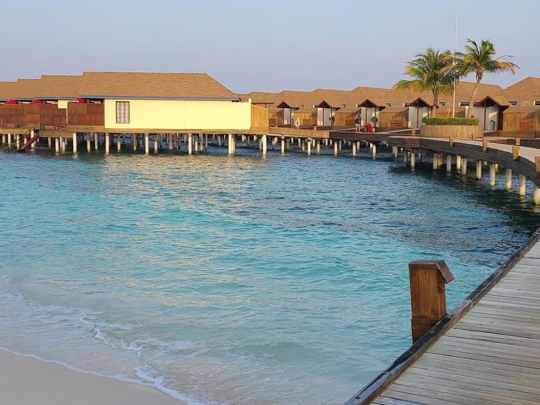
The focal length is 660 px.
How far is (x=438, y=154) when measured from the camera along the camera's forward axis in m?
39.6

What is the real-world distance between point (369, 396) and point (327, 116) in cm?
6314

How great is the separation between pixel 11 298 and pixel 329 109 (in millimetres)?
56947

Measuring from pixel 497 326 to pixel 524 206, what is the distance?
18488 millimetres

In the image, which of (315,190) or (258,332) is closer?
(258,332)

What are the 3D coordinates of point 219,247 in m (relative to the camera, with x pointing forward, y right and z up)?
(16.60, -1.25, -1.12)

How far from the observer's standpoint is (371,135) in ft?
151

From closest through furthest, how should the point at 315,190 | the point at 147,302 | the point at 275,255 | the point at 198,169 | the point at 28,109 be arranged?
the point at 147,302 < the point at 275,255 < the point at 315,190 < the point at 198,169 < the point at 28,109

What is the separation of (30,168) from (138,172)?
6678 millimetres

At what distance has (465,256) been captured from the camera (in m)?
15.2

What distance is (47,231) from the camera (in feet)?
61.1

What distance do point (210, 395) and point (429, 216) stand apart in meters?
15.0

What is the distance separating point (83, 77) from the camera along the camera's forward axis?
51948 mm

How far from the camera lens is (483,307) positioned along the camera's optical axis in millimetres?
6275

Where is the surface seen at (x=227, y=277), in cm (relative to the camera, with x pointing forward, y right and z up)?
(1343, -86, -152)

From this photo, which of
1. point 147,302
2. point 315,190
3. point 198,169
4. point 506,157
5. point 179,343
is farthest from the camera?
point 198,169

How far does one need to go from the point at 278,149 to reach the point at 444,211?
39093mm

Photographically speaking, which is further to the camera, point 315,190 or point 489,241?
point 315,190

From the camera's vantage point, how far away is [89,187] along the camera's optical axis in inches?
1162

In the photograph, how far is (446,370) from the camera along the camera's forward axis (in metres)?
4.76

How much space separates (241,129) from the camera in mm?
48192

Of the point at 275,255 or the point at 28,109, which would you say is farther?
the point at 28,109

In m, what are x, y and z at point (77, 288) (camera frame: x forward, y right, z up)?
(12.51, -3.60, -1.61)
